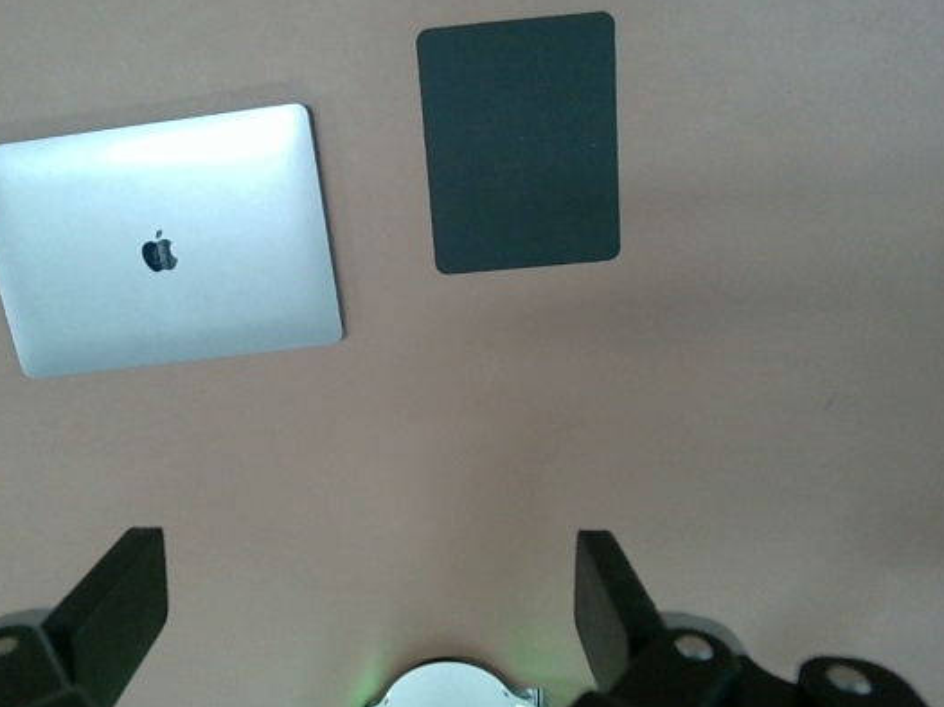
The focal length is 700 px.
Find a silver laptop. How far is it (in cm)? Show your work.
Position in the image: (166, 241)
Opposite edges: (136, 127), (169, 362)
Size in the image = sqrt((169 - 136)^2 + (362 - 127)^2) = 237 px
Physical size: about 21.1 cm
Distance = focal length * physical size / size in the image = 700 * 21.1 / 237 = 62.3 cm
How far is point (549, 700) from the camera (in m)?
0.737
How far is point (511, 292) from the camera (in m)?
0.629
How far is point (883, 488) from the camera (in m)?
0.674
